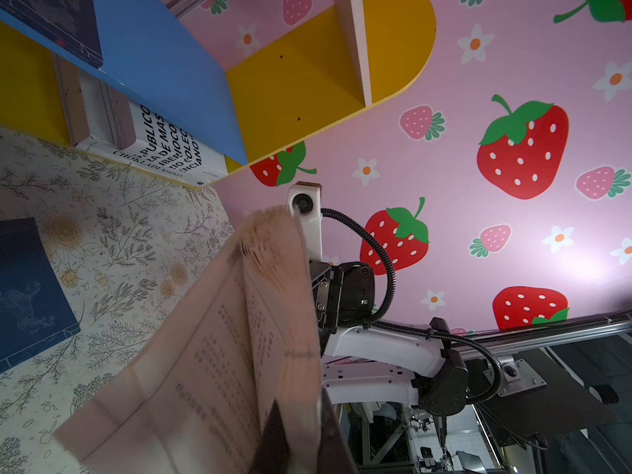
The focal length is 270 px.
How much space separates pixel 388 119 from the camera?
0.626 m

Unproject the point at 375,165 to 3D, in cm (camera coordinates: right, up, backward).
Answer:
(14.0, 15.9, -66.0)

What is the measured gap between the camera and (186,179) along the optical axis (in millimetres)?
529

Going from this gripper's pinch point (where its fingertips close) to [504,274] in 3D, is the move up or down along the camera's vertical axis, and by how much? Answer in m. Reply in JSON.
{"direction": "down", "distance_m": 0.036}

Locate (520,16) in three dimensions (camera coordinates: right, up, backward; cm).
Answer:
(38.4, 38.9, -54.4)

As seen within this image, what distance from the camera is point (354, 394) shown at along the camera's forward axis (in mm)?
415

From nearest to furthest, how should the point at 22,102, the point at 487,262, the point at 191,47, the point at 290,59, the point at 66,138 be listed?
the point at 22,102, the point at 66,138, the point at 191,47, the point at 290,59, the point at 487,262

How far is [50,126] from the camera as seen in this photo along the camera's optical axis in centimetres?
32.6

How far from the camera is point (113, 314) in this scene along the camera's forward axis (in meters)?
0.337

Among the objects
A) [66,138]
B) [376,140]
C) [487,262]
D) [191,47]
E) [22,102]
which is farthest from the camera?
[487,262]

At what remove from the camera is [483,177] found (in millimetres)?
633

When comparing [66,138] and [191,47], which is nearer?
[66,138]

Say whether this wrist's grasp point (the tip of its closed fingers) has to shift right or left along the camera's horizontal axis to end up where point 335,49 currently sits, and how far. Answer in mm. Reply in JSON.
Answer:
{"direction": "right", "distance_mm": 40}

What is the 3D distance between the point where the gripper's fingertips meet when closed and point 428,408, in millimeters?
384

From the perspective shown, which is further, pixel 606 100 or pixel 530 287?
pixel 530 287

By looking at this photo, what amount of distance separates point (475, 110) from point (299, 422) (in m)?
0.697

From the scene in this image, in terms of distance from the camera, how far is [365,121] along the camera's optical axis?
63.5cm

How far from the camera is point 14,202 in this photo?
27.7 centimetres

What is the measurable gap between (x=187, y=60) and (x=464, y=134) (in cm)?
56.8

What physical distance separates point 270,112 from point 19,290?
45.9cm

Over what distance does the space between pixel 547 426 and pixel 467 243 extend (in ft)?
1.356

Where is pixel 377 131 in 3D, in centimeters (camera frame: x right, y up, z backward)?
(14.1, 22.7, -63.7)

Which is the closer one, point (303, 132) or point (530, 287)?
point (303, 132)

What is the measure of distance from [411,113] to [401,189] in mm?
158

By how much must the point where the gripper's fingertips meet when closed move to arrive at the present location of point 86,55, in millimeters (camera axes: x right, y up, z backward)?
(-212, 216, -156)

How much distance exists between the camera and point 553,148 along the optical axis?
59.8 centimetres

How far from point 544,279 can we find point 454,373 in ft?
1.650
